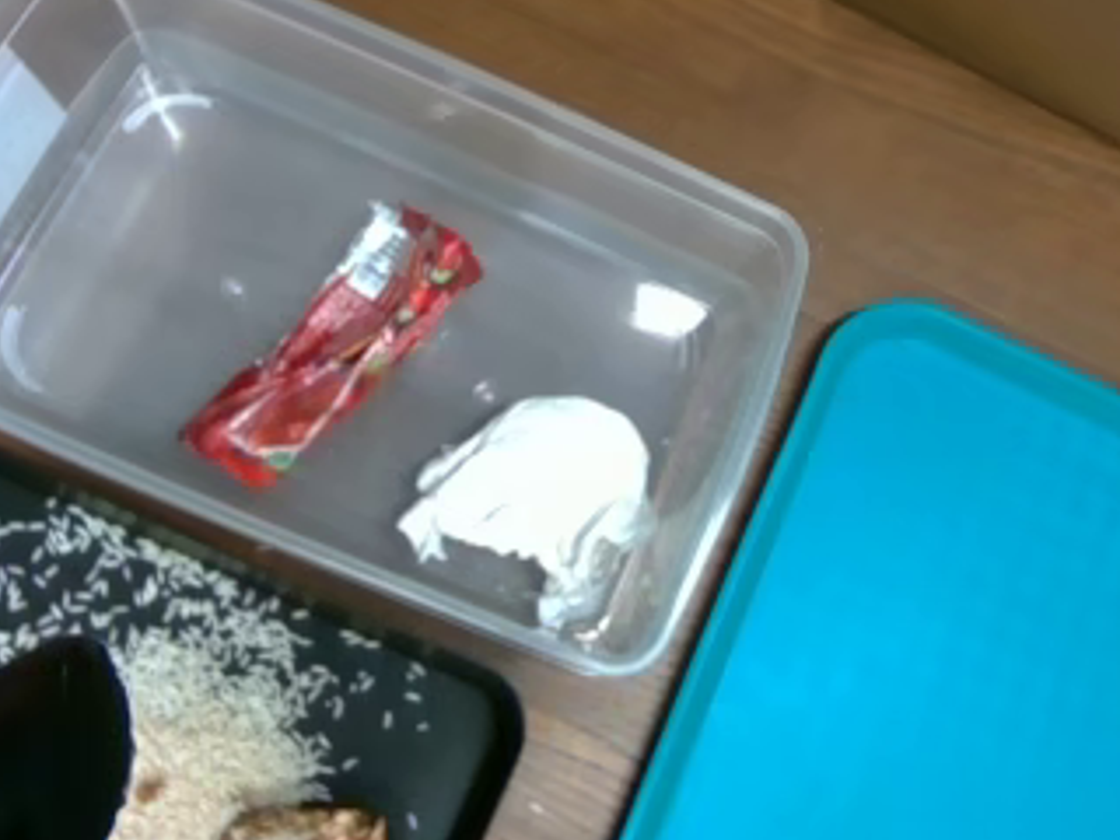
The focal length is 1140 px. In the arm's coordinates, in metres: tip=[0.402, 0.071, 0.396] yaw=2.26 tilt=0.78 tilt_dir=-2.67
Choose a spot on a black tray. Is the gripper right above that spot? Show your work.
Black tray: at (425, 729)
Where the gripper would land: (467, 665)
Offset right in the picture ≈ -0.015 m
Offset up in the picture ≈ -0.025 m
Picture right, in the arm's axes = (cos(yaw), sin(yaw)) = (cos(2.26), sin(2.26)) = (-0.636, 0.772)
Picture up, in the arm's axes = (-sin(yaw), cos(yaw)) = (-0.772, -0.636)
Move = offset right · picture right + offset up · picture up = -0.015 · (-0.636, 0.772) + (-0.025) · (-0.772, -0.636) = (0.029, 0.004) m
Target = tip + move = (0.402, 0.071) + (0.029, 0.004) = (0.431, 0.075) m
Distance to move = √(0.029² + 0.004²) = 0.029 m
Lined up (within 0.02 m)? 0.029 ≥ 0.02, so no
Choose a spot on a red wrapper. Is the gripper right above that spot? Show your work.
Red wrapper: at (407, 267)
Where the gripper would land: (467, 665)
Offset right in the picture ≈ -0.035 m
Offset up in the picture ≈ 0.160 m
Picture right, in the arm's axes = (cos(yaw), sin(yaw)) = (cos(2.26), sin(2.26)) = (-0.636, 0.772)
Picture up, in the arm's axes = (-sin(yaw), cos(yaw)) = (-0.772, -0.636)
Move = offset right · picture right + offset up · picture up = -0.035 · (-0.636, 0.772) + 0.160 · (-0.772, -0.636) = (-0.101, -0.129) m
Target = tip + move = (0.402, 0.071) + (-0.101, -0.129) = (0.301, -0.058) m
Distance to move = √((-0.101)² + (-0.129)²) = 0.164 m
Lined up (within 0.02 m)? 0.164 ≥ 0.02, so no
